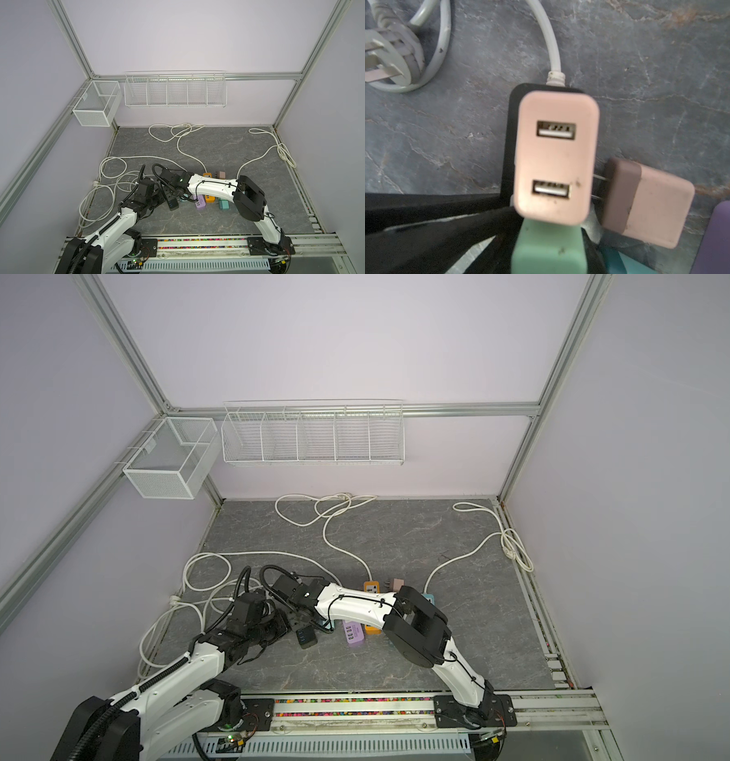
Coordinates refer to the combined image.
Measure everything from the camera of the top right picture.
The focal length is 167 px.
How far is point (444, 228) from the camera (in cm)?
7.1
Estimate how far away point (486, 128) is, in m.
0.14
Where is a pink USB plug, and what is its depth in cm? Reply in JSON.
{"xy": [556, 156], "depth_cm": 5.3}
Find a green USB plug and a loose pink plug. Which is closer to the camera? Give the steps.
Green USB plug: at (547, 257), depth ≈ 5.9 cm
Loose pink plug: at (647, 203), depth ≈ 9.7 cm
Comparison: 5.9 < 9.7
Closer to the camera: green USB plug
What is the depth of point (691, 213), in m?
0.12
